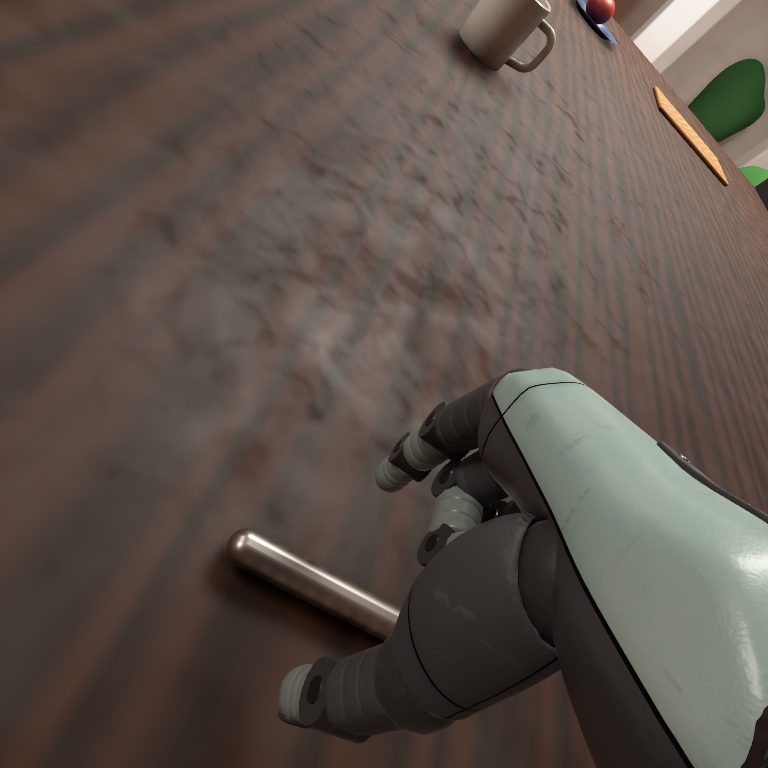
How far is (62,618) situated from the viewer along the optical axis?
6.47 inches

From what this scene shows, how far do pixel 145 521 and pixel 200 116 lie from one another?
24.8 cm

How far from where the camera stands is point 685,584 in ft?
0.226

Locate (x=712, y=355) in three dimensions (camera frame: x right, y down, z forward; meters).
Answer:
(0.461, -0.040, 0.730)

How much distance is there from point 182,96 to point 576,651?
35.3 centimetres

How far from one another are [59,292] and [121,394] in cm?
5.0

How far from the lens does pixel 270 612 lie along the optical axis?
0.203 m

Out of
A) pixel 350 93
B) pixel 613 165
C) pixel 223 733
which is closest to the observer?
pixel 223 733

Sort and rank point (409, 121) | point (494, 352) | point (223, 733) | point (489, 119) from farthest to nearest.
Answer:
point (489, 119), point (409, 121), point (494, 352), point (223, 733)

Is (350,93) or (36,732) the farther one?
(350,93)

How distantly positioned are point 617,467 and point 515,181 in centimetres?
56.0

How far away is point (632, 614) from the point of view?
0.233ft

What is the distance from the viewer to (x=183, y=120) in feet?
1.001

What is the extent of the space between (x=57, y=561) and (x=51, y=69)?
24.5 centimetres

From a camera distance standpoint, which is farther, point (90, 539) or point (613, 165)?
point (613, 165)

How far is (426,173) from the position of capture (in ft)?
1.516

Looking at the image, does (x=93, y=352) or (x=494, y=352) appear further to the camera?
(x=494, y=352)

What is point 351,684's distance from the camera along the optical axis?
0.126 metres

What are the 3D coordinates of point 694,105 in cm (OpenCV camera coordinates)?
(268.0, -240.4, 448.5)

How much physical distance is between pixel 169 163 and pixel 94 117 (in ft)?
0.129

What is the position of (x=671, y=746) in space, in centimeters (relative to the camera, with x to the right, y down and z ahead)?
(3.4, 4.2, 6.1)

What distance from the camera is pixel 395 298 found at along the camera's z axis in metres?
0.348

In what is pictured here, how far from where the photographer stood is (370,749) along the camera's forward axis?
20.2 cm
